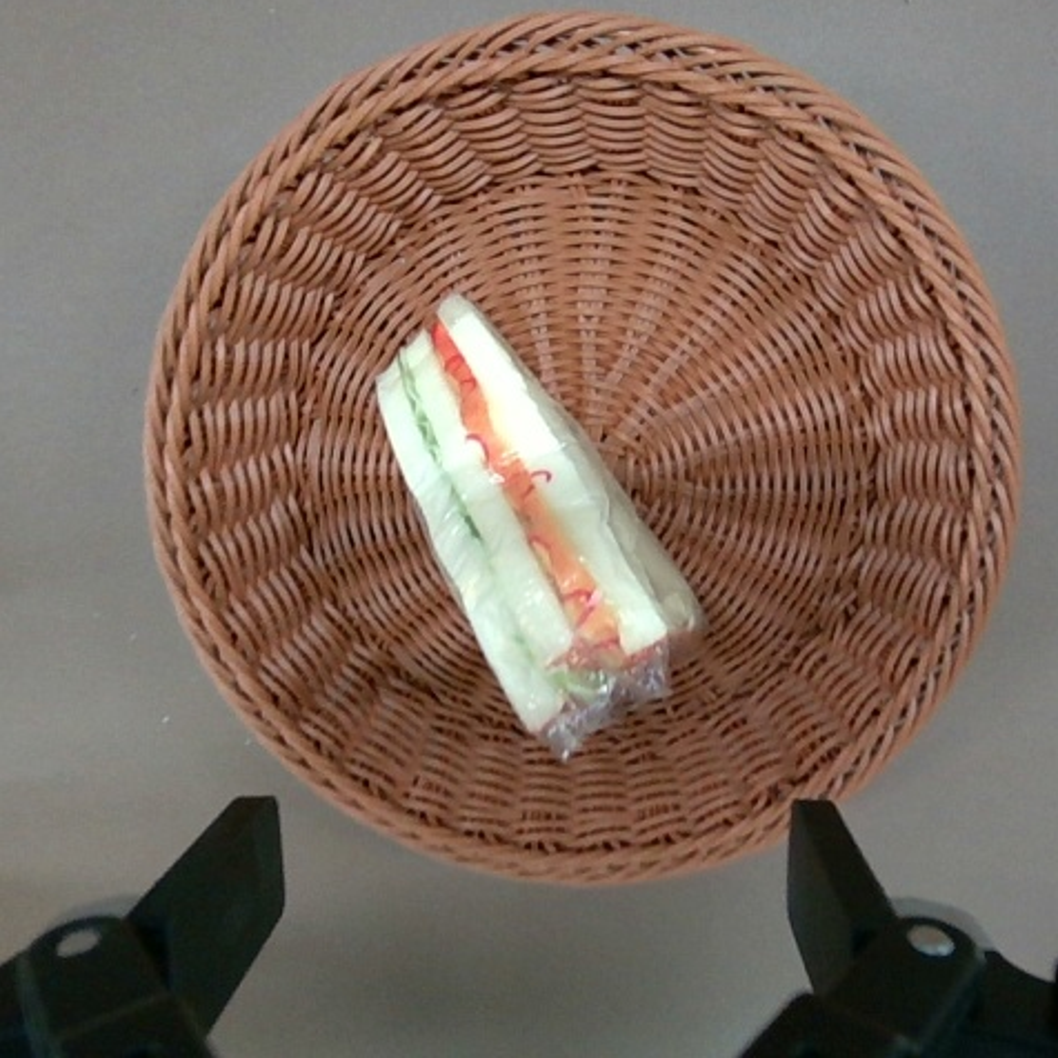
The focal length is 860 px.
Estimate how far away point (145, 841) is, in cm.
38.1
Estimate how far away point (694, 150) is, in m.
0.286
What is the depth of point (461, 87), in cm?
26.2
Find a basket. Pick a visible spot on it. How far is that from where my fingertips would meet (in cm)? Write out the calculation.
Where the fingertips would meet: at (542, 812), depth: about 16.3 cm
Basket: at (823, 281), depth: about 30.6 cm
Forward = object depth - fingertip depth = 30.6 - 16.3 = 14.3 cm
Right of the fingertips: about 8.9 cm
Down from the fingertips: about -14.3 cm
Distance = sqrt(forward^2 + right^2 + down^2) = sqrt(14.3^2 + 8.9^2 + (-14.3)^2) = 22.1 cm
